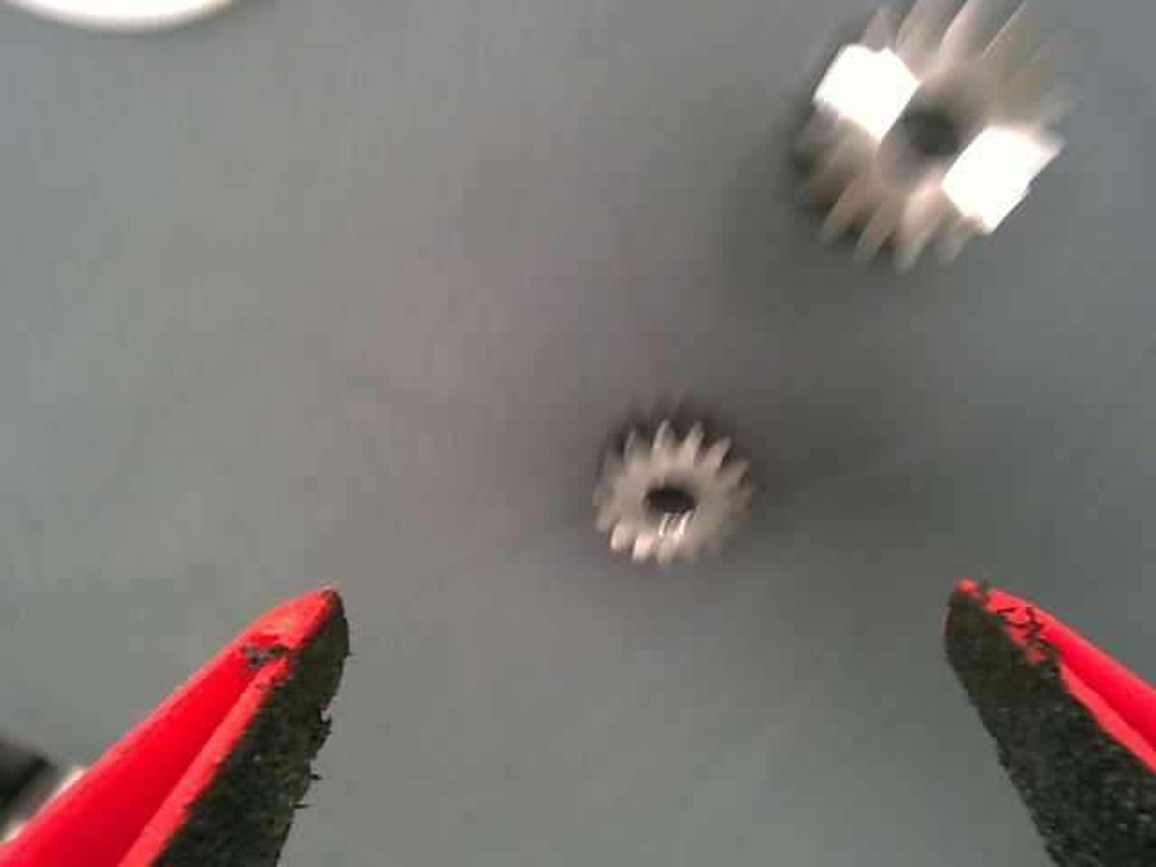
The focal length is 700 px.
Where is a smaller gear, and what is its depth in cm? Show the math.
Location: (672, 497)
Edges: (597, 489), (750, 498)
Apparent size = √((750 - 597)² + (498 - 489)²) = 153 px
Actual size ≈ 4.3 cm
Depth = focal length × actual size / apparent size = 700 × 4.3 / 153 = 19.7 cm
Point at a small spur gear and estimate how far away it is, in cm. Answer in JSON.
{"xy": [925, 143], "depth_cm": 16.3}
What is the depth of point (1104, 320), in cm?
18.4
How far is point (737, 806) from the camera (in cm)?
28.4
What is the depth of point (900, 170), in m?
0.17
